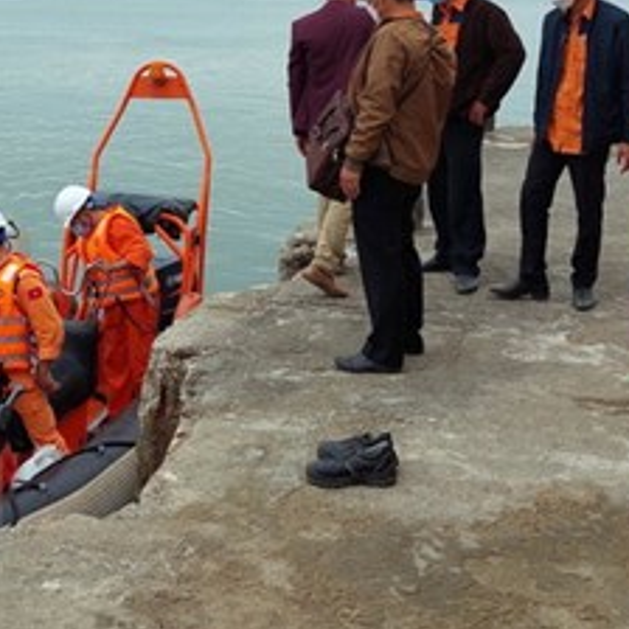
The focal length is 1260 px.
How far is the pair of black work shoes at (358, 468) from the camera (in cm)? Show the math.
Opposite edges: (306, 481), (399, 458)
Real span: about 28.6 cm
Span in the image = sqrt((399 - 306)^2 + (481 - 458)^2) = 96 px
Depth = focal length * real span / span in the image = 1260 * 28.6 / 96 = 375.4 cm
